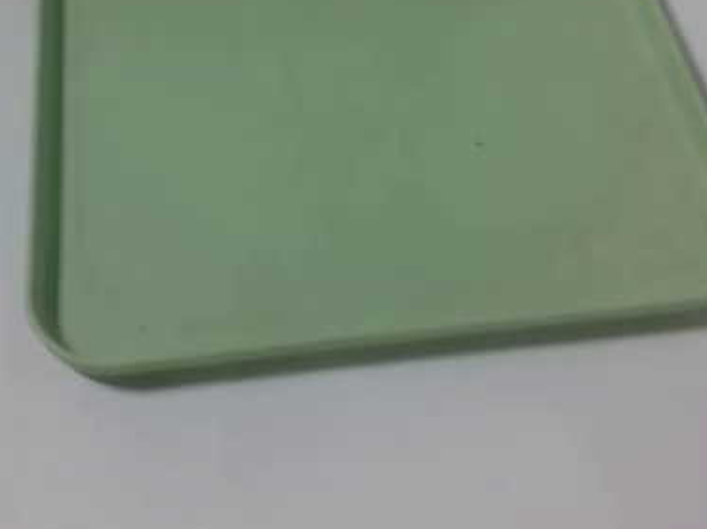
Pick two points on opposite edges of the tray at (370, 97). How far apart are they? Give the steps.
True size: about 26.7 cm
Edges: (41, 73), (658, 2)
Apparent size = sqrt((658 - 41)^2 + (73 - 2)^2) = 621 px
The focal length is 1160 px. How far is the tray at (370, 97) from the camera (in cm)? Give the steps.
Depth = focal length * true size / apparent size = 1160 * 26.7 / 621 = 49.9 cm
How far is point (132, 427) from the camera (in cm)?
40.0
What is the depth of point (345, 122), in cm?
47.7
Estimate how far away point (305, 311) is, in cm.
42.3
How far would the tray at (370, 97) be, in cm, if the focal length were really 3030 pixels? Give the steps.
Depth = focal length * true size / apparent size = 3030 * 26.7 / 621 = 130.3 cm
